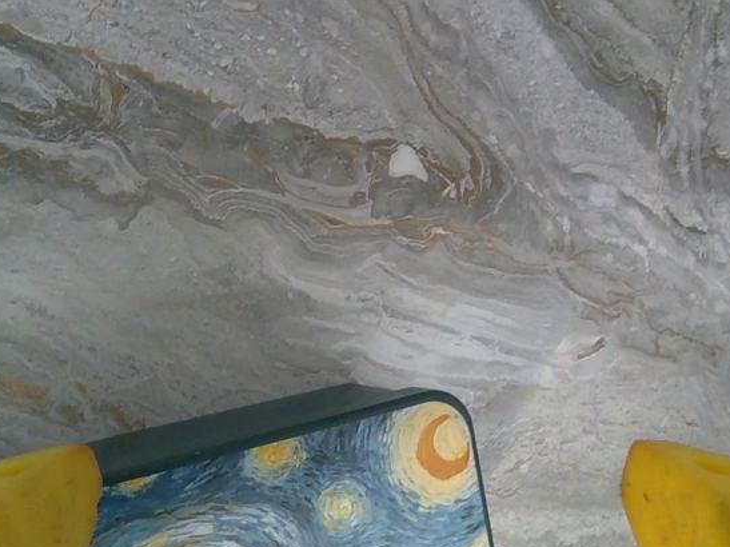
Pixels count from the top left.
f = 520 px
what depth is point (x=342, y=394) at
Approximately 8.1 inches
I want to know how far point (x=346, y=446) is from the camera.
Approximately 5.9 inches
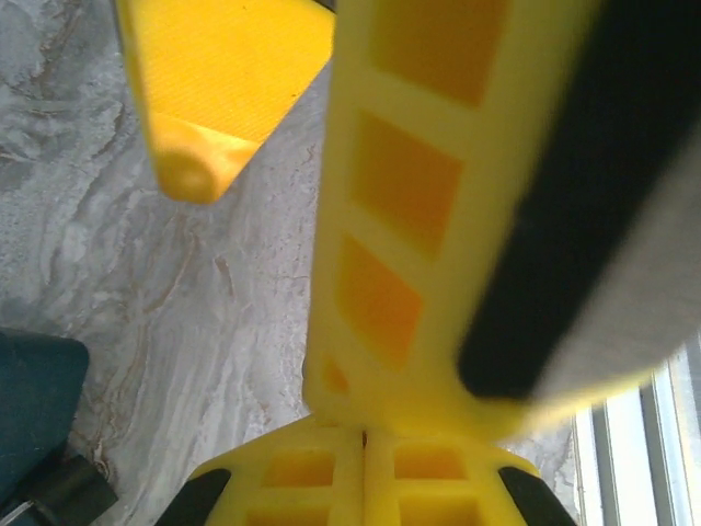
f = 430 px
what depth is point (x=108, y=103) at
Approximately 10.4 inches
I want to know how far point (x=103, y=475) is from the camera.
Approximately 8.8 inches
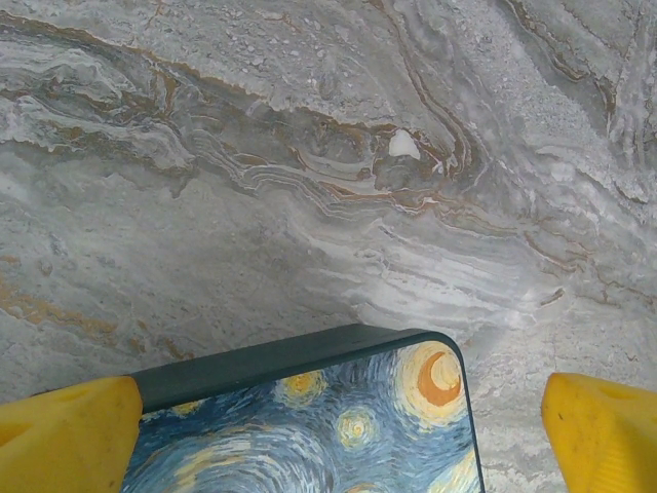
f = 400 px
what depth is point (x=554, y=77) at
Approximately 11.8 inches
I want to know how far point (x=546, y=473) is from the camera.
Approximately 10.2 inches
